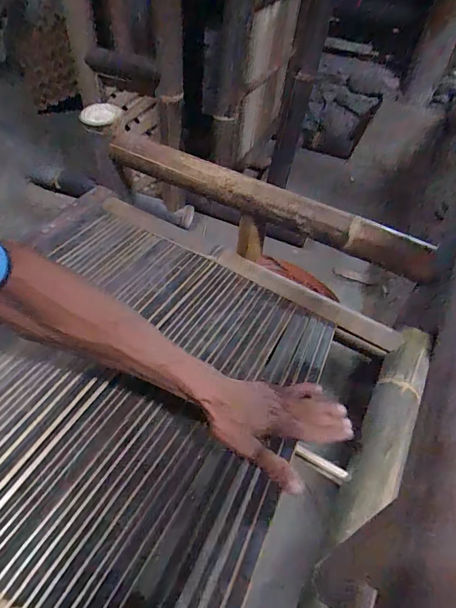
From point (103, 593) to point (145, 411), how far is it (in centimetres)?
18.6

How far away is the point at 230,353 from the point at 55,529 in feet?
0.97

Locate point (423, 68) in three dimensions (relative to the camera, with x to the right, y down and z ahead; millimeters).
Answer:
(698, -844, 1381)

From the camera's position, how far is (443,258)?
1.902 feet

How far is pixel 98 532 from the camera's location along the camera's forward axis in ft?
1.34

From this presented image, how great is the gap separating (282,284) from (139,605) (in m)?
0.47

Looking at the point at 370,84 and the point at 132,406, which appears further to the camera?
the point at 370,84

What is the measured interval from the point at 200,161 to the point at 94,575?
0.58 meters

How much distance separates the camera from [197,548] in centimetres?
39.0

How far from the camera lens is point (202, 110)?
990 millimetres

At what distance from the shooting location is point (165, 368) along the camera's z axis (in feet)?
1.27

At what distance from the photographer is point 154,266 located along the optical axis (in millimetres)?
675

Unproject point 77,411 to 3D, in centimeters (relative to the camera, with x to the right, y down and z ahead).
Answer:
(-19.0, 13.6, 48.9)

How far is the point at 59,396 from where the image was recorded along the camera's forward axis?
1.656 feet

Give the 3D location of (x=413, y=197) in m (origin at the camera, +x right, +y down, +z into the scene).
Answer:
(0.719, -0.415, 1.507)

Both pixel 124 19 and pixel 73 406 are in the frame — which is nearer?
pixel 73 406

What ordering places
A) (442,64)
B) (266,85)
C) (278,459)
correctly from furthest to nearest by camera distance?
1. (442,64)
2. (266,85)
3. (278,459)

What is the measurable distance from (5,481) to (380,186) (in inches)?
63.17

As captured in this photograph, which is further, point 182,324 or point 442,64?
point 442,64

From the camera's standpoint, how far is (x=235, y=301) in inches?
25.10

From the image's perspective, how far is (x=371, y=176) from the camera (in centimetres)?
159.0

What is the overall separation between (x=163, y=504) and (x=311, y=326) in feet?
1.07

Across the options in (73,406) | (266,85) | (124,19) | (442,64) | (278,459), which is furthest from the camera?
(442,64)
